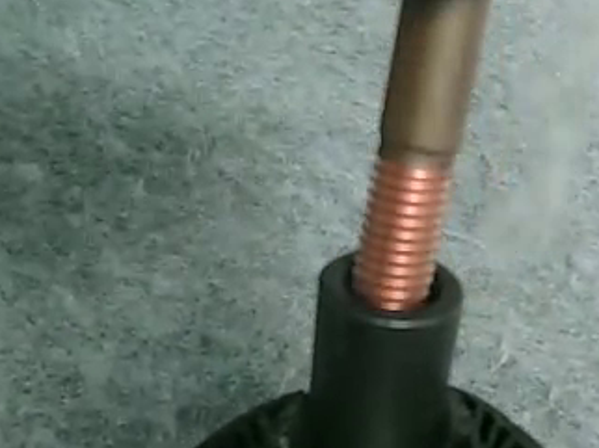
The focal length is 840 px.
Query: Where along the depth axis is the spot at pixel 391,153, counting from the camera? Roughly is fine.
Result: 100 mm
Query: what's the real distance the black sleeve @ 382,396 to the spot at pixel 133,106
Roughly is fine.
Result: 204 mm
Query: Is the black sleeve @ 382,396 at a shallower depth than the spot at pixel 133,106? (yes/no)
Result: yes
